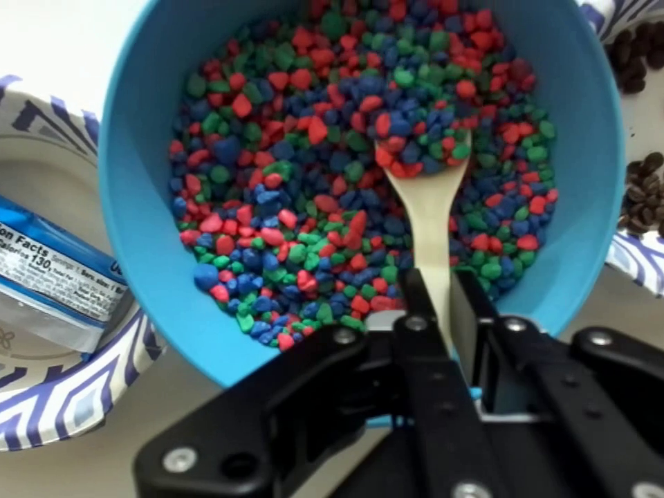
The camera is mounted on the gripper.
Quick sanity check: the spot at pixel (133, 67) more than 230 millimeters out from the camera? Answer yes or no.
no
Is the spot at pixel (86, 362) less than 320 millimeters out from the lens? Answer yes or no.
yes
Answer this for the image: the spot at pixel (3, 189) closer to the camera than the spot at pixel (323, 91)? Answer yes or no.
no
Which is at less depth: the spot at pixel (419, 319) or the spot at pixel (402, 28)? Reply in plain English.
When the spot at pixel (419, 319) and the spot at pixel (402, 28) are compared by distance to the camera, the closer is the spot at pixel (419, 319).
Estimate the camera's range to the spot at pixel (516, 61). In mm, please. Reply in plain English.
The depth of the spot at pixel (516, 61) is 191 millimeters.
